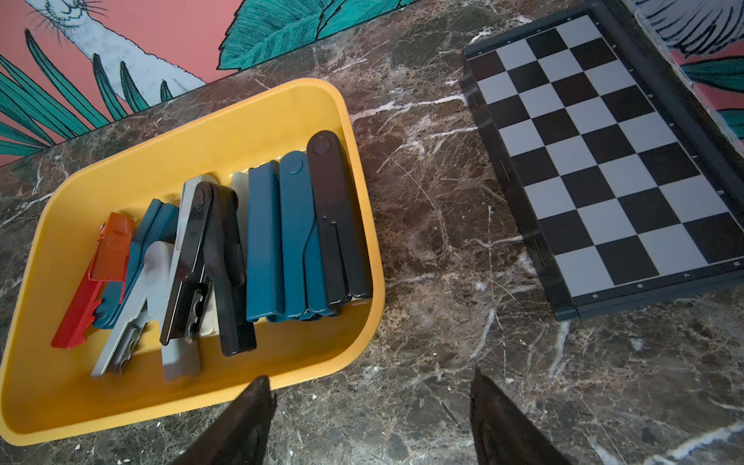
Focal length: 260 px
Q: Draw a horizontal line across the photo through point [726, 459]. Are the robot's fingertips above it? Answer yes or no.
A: Yes.
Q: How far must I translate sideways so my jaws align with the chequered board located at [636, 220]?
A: About 18.9 centimeters right.
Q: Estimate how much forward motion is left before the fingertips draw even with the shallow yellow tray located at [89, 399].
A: Something like 10.0 centimeters.
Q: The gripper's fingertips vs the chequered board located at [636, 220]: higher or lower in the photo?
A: In the photo, the gripper's fingertips appear lower than the chequered board located at [636, 220].
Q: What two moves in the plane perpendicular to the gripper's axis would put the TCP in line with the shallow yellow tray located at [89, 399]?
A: It's 27.9 centimeters left and 16.1 centimeters down.
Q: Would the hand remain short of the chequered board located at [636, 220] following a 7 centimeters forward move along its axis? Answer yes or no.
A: Yes.
